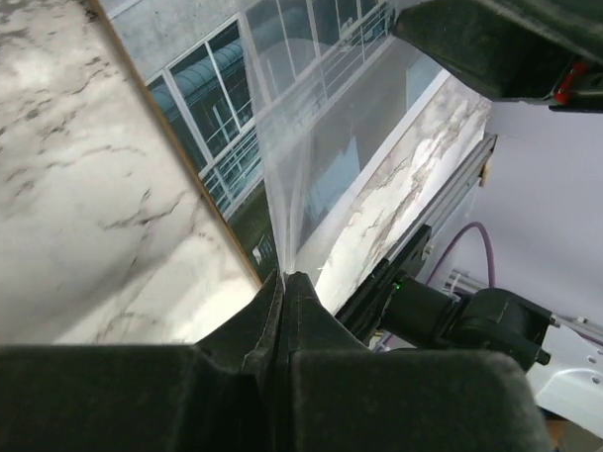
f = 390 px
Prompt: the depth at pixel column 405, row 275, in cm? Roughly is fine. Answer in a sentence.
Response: Measured from the camera, pixel column 405, row 275 is 41 centimeters away.

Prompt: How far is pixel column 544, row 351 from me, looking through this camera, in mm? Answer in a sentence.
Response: Pixel column 544, row 351 has a depth from the camera of 317 millimeters.

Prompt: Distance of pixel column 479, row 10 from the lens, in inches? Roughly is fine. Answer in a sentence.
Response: Pixel column 479, row 10 is at a depth of 8 inches.

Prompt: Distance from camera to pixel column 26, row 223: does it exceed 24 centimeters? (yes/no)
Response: no

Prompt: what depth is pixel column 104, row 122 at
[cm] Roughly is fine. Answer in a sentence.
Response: The estimated depth of pixel column 104, row 122 from the camera is 11 centimeters.

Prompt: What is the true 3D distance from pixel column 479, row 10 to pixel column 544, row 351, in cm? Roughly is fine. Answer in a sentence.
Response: The 3D distance between pixel column 479, row 10 and pixel column 544, row 351 comes to 27 centimeters.

